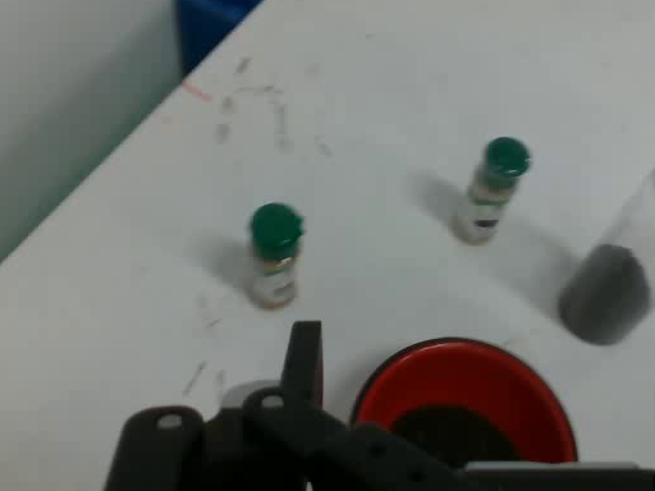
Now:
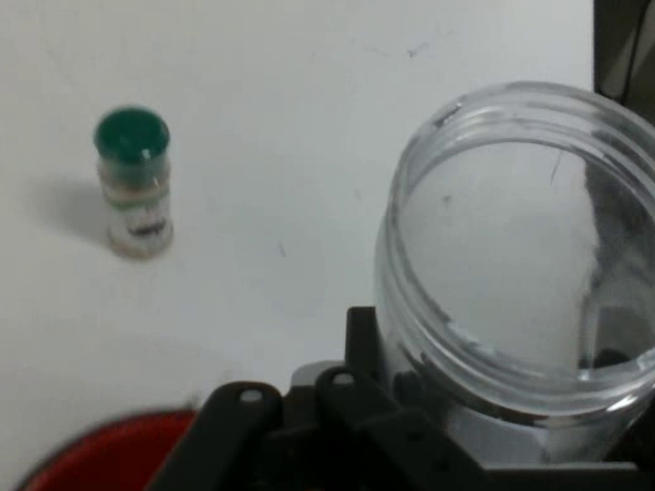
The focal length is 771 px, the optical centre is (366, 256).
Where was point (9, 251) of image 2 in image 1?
[387, 215]
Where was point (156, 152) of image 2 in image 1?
[518, 173]
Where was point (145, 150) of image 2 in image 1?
[510, 169]
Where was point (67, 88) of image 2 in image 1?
[442, 115]
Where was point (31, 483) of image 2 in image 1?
[400, 356]
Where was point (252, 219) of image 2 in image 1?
[551, 236]
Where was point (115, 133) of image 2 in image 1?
[497, 153]
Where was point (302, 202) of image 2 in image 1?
[591, 234]
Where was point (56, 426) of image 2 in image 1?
[397, 335]
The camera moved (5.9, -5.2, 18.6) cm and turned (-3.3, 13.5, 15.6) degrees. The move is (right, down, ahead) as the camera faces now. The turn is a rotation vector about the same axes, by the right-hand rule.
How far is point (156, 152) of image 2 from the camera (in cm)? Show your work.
In image 1: (518, 173)
Lens distortion: small
With the camera's turn undone = (518, 173) rotated by (3.3, -13.5, -15.6) degrees = (303, 116)
Shift in x = 303 - 156 = 147 px
Pixels from centre = 303 - 366 = -63 px
Depth = (focal length · move right - pixels from centre · move ahead) / shift = (771 · 5.9 - (-63) · 18.6) / 147 = (4548.9 - (-1171.8)) / 147 = 5720.7 / 147 = 38.9 cm
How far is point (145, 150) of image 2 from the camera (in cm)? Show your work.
In image 1: (510, 169)
Lens distortion: small
With the camera's turn undone = (510, 169) rotated by (3.3, -13.5, -15.6) degrees = (295, 114)
Shift in x = 295 - 145 = 150 px
Pixels from centre = 295 - 366 = -71 px
Depth = (focal length · move right - pixels from centre · move ahead) / shift = (771 · 5.9 - (-71) · 18.6) / 150 = (4548.9 - (-1320.6)) / 150 = 5869.5 / 150 = 39.1 cm
